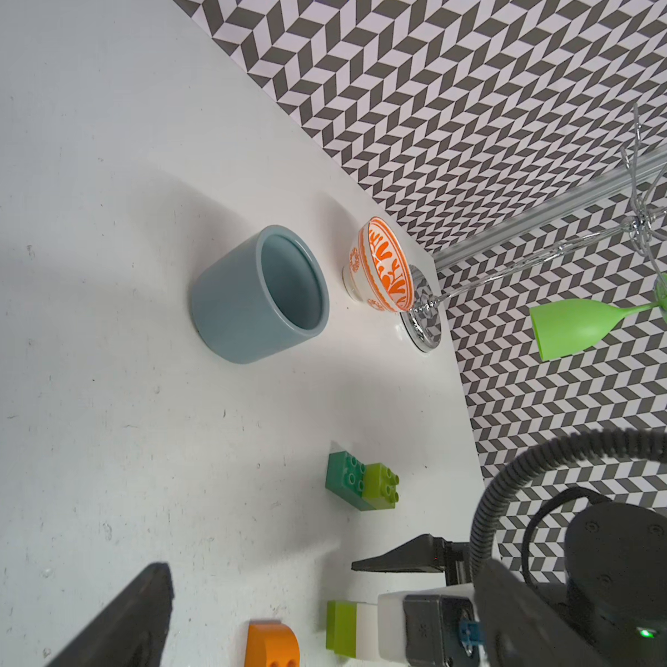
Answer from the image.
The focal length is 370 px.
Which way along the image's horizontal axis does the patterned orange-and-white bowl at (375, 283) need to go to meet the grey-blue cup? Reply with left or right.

Left.

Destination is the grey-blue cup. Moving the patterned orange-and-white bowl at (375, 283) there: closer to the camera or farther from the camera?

Closer.

